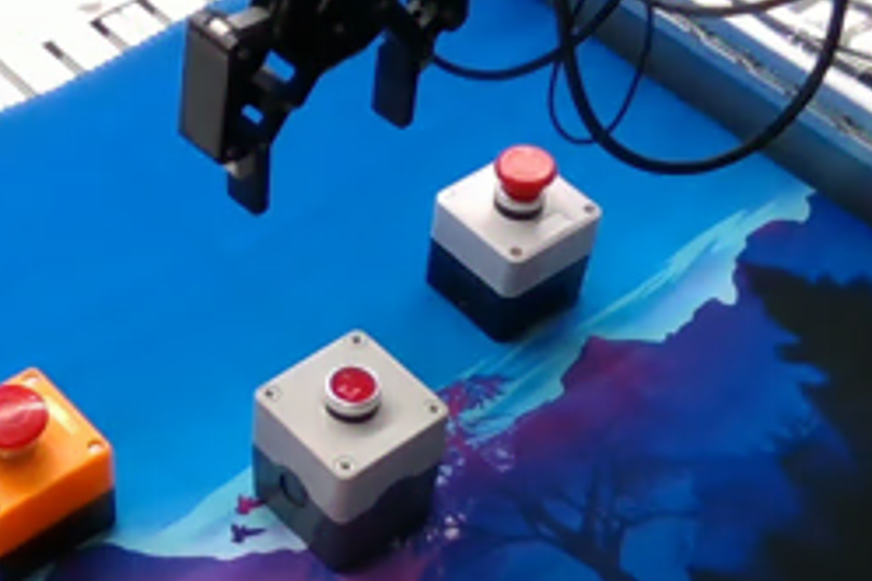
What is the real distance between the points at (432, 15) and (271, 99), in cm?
10.2
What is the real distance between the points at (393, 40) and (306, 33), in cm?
8.4
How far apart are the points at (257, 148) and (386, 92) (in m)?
0.10
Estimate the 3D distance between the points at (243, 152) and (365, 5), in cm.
7.9
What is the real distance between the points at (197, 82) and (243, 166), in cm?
5.1
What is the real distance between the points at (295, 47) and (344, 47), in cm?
3.0
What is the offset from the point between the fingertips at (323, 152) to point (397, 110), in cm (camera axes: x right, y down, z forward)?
3.5, -2.2, 1.3
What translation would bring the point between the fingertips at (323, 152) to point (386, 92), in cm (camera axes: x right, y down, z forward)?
3.0, -3.0, 1.2
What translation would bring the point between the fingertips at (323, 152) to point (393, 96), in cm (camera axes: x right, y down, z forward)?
3.3, -2.8, 0.9
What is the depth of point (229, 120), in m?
0.66
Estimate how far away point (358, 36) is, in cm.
68.9
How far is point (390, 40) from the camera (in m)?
0.74
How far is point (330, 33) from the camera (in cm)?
66.0
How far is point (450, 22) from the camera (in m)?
0.73
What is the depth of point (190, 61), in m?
0.66
